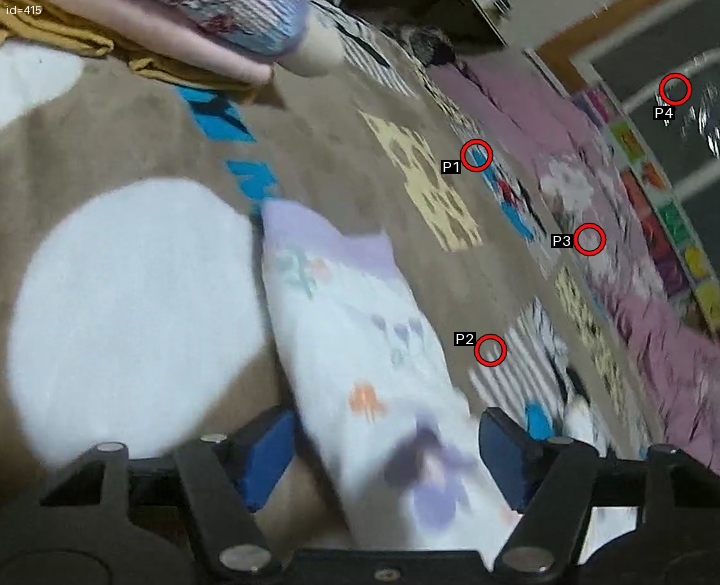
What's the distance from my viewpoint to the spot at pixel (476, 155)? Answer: Approximately 773 millimeters
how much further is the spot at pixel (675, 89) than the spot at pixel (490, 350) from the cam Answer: Approximately 1095 millimeters
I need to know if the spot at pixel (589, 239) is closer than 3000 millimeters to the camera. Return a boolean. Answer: True
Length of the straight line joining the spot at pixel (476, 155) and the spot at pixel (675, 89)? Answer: Approximately 1331 millimeters
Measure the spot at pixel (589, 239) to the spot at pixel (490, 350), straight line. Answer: Approximately 1174 millimeters
